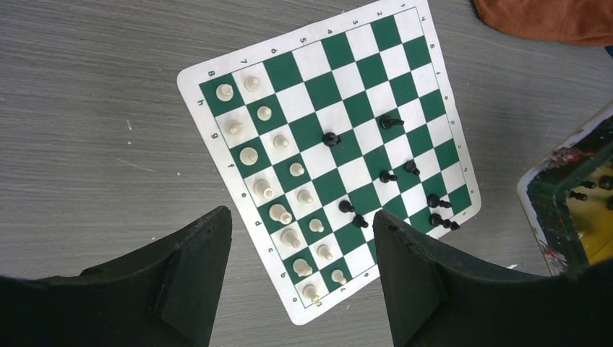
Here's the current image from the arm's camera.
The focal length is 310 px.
Of the surface at 369,26 and the surface at 20,73, the camera is farther from the surface at 369,26.
The surface at 572,43 has a depth from the camera of 50 cm.
The surface at 544,230 appears at a camera distance of 35 cm.
Of the surface at 314,59 and the surface at 137,119, the one in front from the camera's view is the surface at 137,119.
The distance from the camera to the surface at 19,27 is 27 cm.
